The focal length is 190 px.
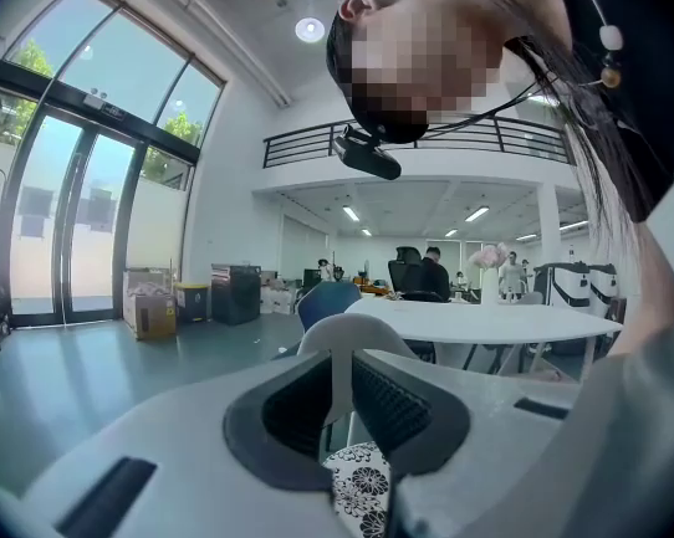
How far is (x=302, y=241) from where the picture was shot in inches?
213.03

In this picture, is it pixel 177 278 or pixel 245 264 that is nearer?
pixel 177 278

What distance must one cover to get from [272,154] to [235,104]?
1.228 m

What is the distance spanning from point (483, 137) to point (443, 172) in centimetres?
114.9

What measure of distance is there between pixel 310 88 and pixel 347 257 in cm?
531.8

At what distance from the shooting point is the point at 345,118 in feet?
9.455

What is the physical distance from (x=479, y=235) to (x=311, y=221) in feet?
19.128

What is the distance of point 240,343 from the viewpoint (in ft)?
6.259

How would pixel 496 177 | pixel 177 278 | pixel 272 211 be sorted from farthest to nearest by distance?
pixel 272 211 → pixel 177 278 → pixel 496 177

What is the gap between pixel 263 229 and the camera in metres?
3.756

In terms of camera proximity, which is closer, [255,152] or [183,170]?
[183,170]

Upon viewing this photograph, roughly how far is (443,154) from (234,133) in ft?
11.599

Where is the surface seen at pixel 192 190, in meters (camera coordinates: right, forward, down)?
(-2.297, 2.384, -1.220)

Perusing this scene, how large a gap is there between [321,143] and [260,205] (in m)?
1.735

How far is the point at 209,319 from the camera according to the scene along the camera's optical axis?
2.361m

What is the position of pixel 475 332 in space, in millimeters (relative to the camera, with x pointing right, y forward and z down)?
(435, 498, 204)

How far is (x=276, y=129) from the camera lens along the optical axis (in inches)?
133.80

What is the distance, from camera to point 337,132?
2929 millimetres

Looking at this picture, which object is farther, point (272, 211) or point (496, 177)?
point (272, 211)

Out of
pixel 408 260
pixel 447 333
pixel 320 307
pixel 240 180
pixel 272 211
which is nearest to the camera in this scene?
pixel 447 333

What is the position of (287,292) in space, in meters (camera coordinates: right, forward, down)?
(-0.875, 3.272, 0.426)

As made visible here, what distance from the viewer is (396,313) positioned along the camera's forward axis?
732mm

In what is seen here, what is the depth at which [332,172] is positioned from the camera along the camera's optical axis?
9.156 feet
